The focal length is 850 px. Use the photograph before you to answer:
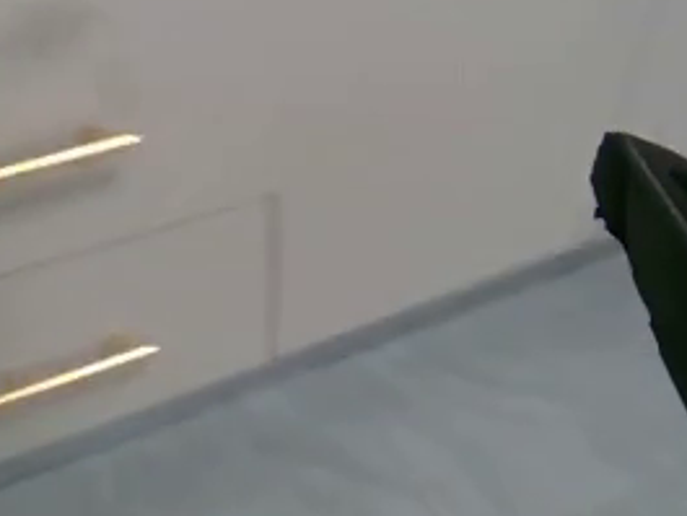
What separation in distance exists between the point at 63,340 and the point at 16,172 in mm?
189

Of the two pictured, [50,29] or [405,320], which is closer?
[50,29]

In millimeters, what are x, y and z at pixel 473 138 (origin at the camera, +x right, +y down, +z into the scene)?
(121, -116, 832)

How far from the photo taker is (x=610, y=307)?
3.539 feet

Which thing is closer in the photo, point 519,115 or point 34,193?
point 34,193

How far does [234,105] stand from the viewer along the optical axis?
63.6 cm

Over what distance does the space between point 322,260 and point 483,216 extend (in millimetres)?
206

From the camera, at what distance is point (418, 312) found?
3.292ft

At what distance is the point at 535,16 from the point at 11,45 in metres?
0.470

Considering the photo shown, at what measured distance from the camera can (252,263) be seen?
2.511 ft

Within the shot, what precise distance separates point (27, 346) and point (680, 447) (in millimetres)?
682

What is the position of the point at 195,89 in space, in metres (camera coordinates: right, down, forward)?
(-0.109, -0.124, 0.607)

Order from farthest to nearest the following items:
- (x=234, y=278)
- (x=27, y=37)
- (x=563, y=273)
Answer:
1. (x=563, y=273)
2. (x=234, y=278)
3. (x=27, y=37)

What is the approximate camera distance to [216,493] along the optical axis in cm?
82.4

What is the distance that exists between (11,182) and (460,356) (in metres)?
0.578

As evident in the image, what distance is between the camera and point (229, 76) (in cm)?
61.7

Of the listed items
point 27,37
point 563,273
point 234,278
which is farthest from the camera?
point 563,273

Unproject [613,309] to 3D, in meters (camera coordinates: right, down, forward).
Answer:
(0.315, 0.059, 1.076)

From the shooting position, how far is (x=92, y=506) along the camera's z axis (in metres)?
0.790

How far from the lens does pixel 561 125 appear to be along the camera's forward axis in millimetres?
900

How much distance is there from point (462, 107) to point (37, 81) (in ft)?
1.336

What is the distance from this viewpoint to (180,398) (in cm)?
84.3

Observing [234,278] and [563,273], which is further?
[563,273]
